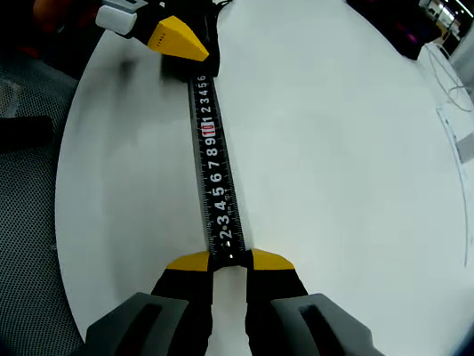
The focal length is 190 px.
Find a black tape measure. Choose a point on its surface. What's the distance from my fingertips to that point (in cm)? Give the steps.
Where the fingertips would meet: at (236, 243), depth: about 12.5 cm
Black tape measure: at (220, 206), depth: about 11.8 cm
Forward = object depth - fingertip depth = 11.8 - 12.5 = -0.7 cm
Right of the fingertips: about -1.1 cm
Down from the fingertips: about -3.1 cm
Distance = sqrt(forward^2 + right^2 + down^2) = sqrt((-0.7)^2 + (-1.1)^2 + (-3.1)^2) = 3.4 cm
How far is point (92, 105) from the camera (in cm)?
18.4
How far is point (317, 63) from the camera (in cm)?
18.4
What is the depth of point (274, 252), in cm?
12.5
